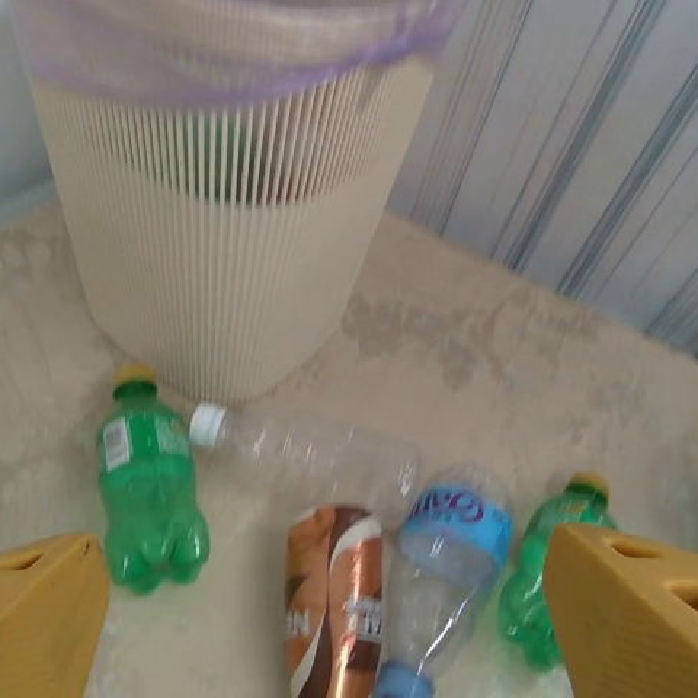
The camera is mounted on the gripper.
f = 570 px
To hold on to the white cap near column 207, row 422 with a single half-width crop, which side should I cut away, right or left?
[a] left
[b] right
b
If this image is rotated 90 degrees clockwise, would the white cap near column 207, row 422 end up below or above the gripper?
[a] below
[b] above
b
